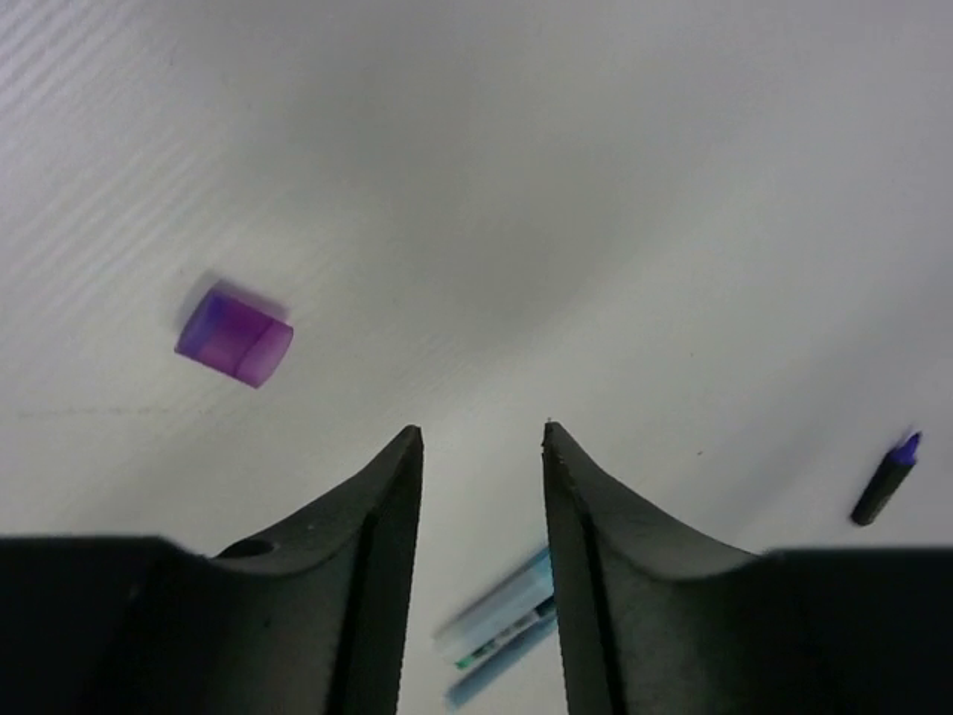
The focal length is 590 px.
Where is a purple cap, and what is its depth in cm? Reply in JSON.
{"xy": [230, 335], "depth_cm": 19.5}
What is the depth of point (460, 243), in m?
0.231
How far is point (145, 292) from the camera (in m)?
0.192
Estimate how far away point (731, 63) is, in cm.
24.3
